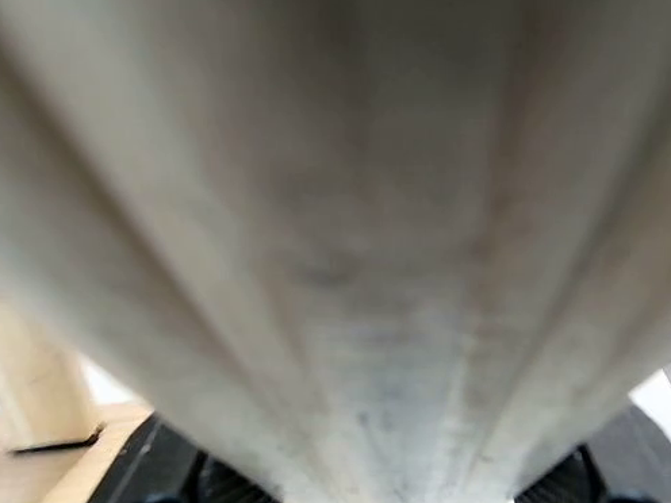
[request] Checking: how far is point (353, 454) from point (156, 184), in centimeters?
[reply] 4.4 centimeters.
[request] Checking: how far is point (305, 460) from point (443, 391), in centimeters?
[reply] 2.5 centimeters.
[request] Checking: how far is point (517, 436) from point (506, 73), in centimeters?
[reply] 4.7 centimeters.
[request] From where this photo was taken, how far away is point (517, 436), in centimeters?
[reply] 5.4 centimeters.
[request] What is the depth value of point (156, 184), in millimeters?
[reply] 40 millimeters.
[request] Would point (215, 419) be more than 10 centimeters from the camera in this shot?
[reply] No.
